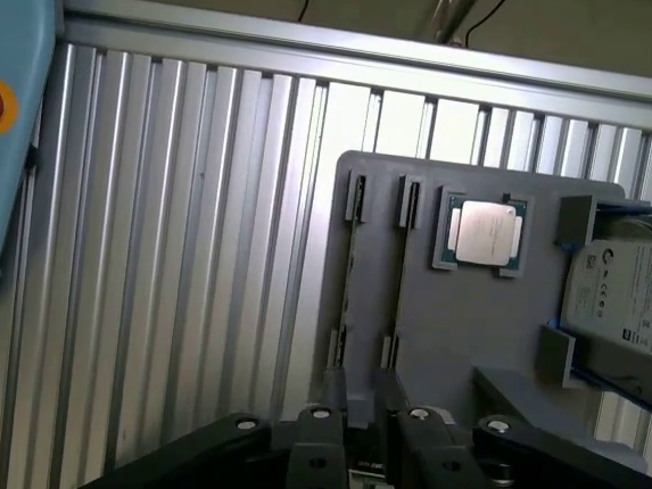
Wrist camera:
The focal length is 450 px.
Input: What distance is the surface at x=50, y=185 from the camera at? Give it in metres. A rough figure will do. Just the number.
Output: 0.32
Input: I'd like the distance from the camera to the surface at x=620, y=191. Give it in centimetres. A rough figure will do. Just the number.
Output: 32
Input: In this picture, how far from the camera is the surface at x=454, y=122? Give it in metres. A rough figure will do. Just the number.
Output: 0.33
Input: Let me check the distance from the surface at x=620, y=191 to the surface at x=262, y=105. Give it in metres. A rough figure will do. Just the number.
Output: 0.27
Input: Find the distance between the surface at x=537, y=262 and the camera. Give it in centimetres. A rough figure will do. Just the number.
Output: 32
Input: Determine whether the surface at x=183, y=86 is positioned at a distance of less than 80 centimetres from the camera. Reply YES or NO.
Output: YES
